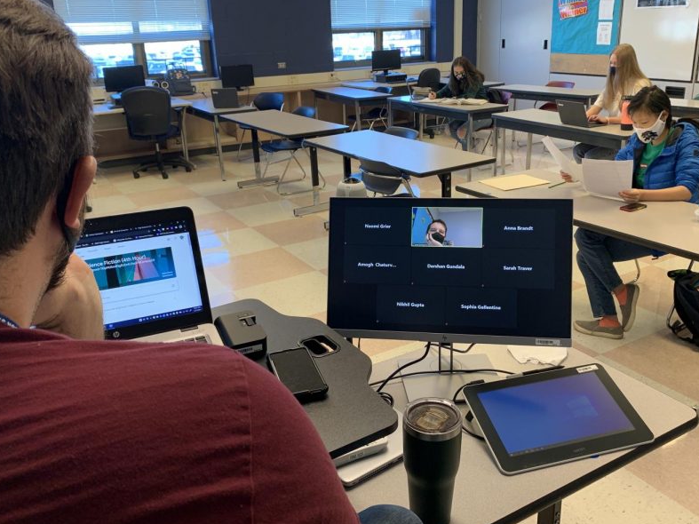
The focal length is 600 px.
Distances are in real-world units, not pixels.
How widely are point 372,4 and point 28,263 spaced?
31.2 feet

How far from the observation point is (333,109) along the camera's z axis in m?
9.19

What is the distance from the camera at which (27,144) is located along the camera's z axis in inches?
20.8

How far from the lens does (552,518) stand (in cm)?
157

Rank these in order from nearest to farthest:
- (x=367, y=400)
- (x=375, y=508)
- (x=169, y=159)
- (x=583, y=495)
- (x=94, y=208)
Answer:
(x=375, y=508) → (x=367, y=400) → (x=583, y=495) → (x=94, y=208) → (x=169, y=159)

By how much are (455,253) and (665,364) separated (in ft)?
6.47

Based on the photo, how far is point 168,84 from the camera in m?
7.66

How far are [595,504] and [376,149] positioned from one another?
9.84ft

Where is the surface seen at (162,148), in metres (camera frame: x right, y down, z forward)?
(-2.49, -1.51, 7.99)

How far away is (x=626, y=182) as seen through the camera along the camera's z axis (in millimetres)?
2836

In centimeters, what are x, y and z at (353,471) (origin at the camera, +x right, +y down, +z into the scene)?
(1, 40, 114)

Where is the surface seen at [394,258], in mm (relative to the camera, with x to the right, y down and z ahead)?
(107, -10, 1409)

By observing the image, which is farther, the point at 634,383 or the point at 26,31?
the point at 634,383

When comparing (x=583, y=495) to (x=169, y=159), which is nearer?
(x=583, y=495)

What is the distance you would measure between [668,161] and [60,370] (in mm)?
3089

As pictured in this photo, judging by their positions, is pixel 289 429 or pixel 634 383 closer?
pixel 289 429

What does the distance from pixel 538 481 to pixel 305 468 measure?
75 centimetres

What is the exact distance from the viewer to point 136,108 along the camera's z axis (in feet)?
21.3

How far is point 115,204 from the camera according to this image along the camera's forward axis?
234 inches

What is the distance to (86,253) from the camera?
1425 millimetres

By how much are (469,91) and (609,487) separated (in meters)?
5.42

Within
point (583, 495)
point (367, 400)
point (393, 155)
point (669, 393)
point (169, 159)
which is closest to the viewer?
point (367, 400)

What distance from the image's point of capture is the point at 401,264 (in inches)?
55.3
